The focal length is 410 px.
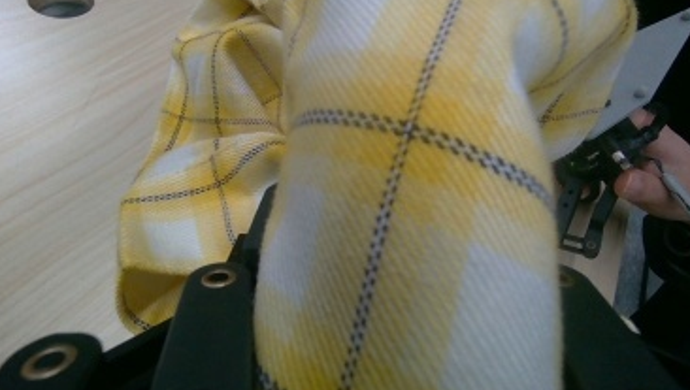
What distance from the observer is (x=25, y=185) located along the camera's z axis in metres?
0.241

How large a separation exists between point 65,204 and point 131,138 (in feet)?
0.208

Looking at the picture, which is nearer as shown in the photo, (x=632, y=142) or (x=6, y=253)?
(x=6, y=253)

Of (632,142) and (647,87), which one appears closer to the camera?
(647,87)

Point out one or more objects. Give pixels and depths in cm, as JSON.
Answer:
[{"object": "tabletop", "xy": [19, 147], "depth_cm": 25.3}]

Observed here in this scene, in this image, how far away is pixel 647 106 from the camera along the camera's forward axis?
263 mm

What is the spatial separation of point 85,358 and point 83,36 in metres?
0.347

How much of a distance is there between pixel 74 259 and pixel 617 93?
332mm

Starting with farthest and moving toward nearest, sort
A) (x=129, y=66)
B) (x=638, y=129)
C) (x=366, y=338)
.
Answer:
(x=129, y=66), (x=638, y=129), (x=366, y=338)

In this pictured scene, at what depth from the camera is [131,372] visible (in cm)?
6.9

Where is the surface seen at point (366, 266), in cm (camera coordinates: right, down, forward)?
(0.3, 0.9, 5.4)

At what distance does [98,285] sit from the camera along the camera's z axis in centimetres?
22.5

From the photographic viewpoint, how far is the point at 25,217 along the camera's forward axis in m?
0.231

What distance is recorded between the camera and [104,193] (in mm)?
254

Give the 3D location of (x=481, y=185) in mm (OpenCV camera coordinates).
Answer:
(17, -1, 53)

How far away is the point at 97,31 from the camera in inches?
12.83

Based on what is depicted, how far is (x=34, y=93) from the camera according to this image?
277 mm
